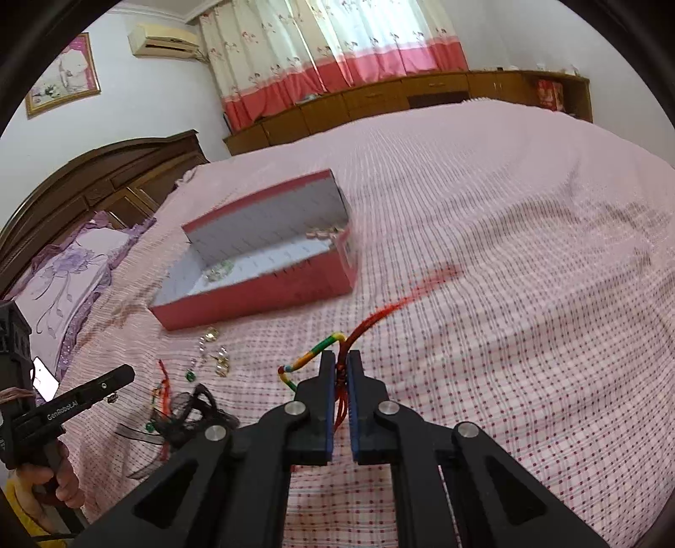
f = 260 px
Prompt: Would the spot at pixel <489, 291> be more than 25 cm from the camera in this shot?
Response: No

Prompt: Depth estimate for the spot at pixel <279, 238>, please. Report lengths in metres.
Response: 0.396 m

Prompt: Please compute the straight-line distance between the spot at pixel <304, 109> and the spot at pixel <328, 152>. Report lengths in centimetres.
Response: 144.1 cm

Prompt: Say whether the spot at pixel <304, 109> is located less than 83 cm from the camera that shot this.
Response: No

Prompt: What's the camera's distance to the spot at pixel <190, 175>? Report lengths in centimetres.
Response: 109.1 cm

